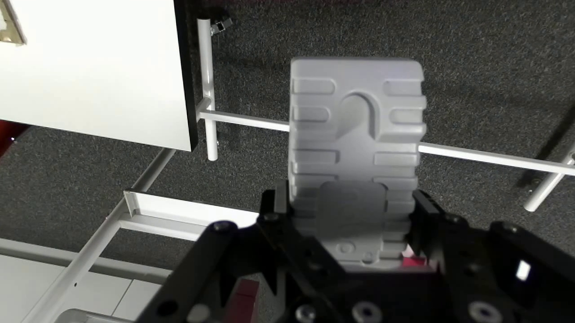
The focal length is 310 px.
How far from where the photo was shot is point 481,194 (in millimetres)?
1313

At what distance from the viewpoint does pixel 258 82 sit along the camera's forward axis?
1152 mm

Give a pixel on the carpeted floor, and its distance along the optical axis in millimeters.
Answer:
(485,90), 1046 millimeters

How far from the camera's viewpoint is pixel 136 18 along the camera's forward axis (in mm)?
331

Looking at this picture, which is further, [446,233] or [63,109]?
[63,109]

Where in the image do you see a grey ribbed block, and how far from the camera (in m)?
(355,153), 0.135 m

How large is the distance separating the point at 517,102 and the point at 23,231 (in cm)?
281.1

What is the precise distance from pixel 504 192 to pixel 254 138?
3.529 feet

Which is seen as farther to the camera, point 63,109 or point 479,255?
point 63,109

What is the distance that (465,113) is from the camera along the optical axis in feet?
3.632

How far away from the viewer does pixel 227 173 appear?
145.2cm

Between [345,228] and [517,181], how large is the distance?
1.441m

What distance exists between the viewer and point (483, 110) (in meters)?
1.091

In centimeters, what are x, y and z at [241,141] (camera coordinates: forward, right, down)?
(132.9, -17.7, -8.6)

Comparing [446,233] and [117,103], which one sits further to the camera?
[117,103]

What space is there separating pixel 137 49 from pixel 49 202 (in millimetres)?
1929

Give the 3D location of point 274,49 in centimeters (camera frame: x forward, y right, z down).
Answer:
(106.9, -3.0, -39.0)

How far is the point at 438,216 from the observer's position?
5.02 inches

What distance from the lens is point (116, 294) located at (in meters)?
1.892
